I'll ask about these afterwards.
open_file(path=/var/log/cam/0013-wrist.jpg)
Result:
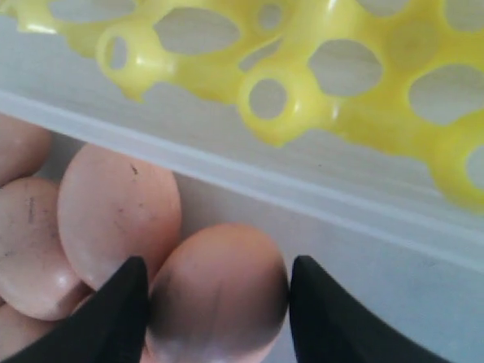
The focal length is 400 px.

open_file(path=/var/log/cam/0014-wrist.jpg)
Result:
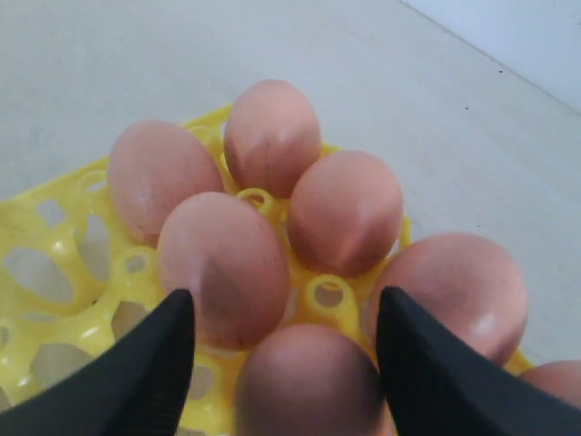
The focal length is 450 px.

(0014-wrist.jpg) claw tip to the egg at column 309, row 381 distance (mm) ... 19
